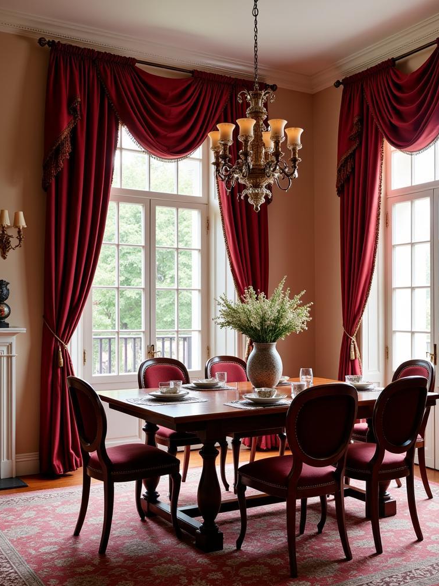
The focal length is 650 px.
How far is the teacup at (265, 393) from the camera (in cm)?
380.1
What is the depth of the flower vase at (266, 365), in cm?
414.1
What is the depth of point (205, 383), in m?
4.422
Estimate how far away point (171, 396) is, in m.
3.867
